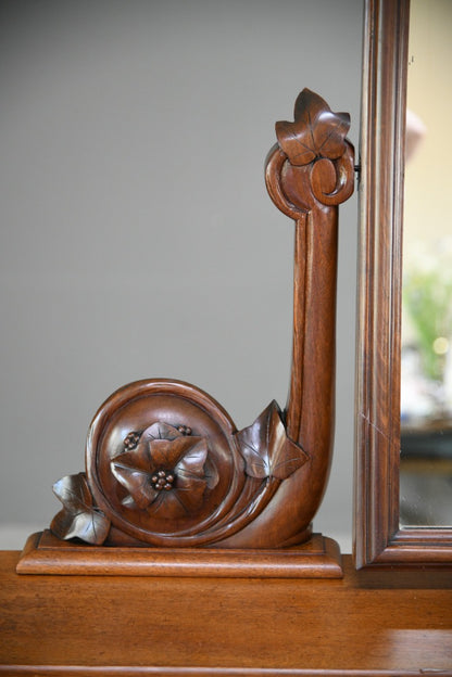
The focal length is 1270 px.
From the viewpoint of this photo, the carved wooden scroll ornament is 39.3 inches away.
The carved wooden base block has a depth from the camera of 39.1 inches.
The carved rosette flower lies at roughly 39.4 inches from the camera.
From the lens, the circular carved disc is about 39.2 inches away.
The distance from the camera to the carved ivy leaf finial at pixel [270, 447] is 39.5 inches.
